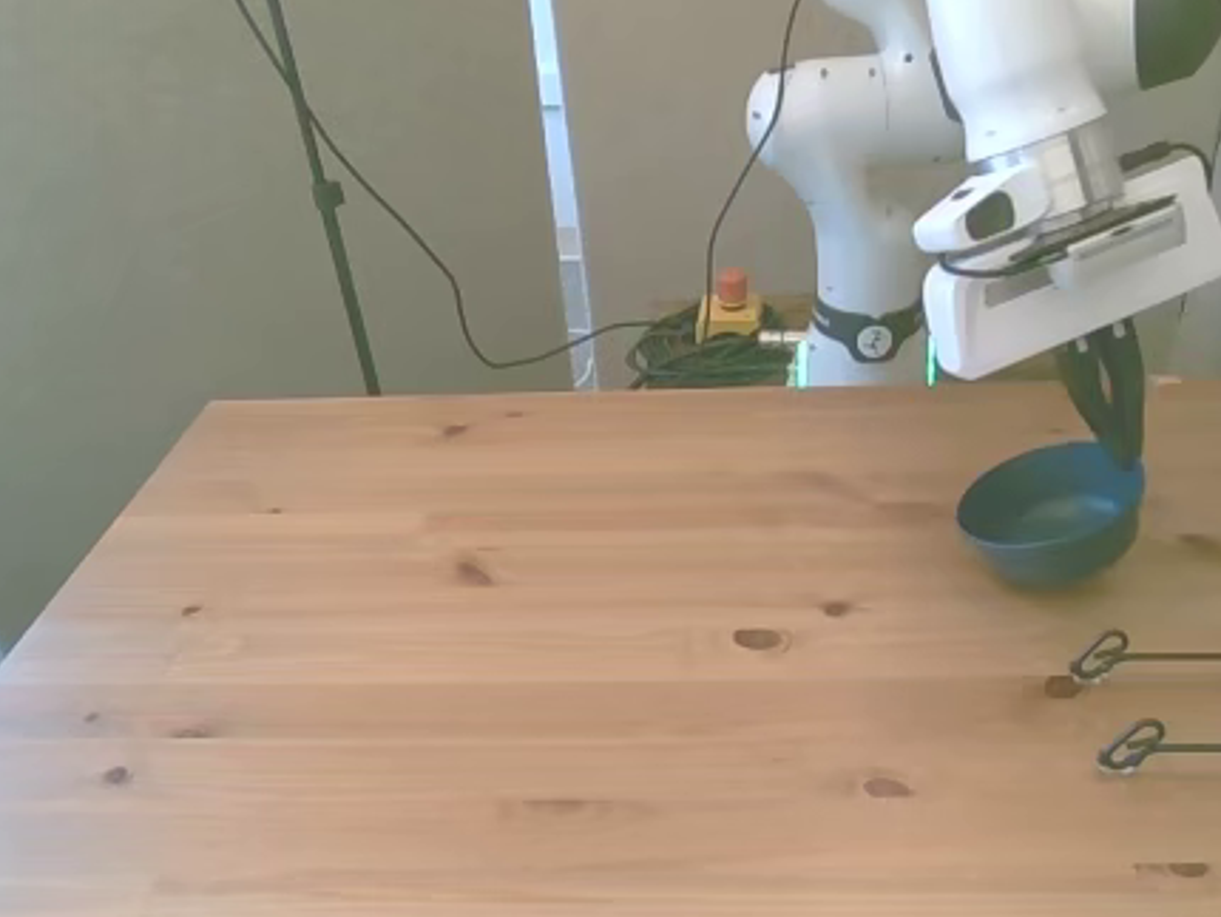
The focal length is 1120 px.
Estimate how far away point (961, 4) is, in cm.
64.8
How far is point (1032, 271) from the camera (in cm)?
69.6
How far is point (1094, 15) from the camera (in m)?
0.70
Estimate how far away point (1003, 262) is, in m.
0.68
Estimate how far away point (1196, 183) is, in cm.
70.1
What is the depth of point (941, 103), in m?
0.74
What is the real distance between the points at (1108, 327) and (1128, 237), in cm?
5.7
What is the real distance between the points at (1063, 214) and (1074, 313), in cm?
6.8
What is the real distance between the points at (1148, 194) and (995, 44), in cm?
14.1
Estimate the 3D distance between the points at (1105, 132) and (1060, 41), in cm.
6.2
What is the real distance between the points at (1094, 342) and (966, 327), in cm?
9.1
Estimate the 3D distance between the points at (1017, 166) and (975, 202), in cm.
3.2
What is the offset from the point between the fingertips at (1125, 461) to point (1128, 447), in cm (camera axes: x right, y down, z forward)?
-0.2, -0.9, -0.9
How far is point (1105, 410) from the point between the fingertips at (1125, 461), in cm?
4.5
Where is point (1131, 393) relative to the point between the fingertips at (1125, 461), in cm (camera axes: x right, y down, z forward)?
-0.4, -4.4, -2.1
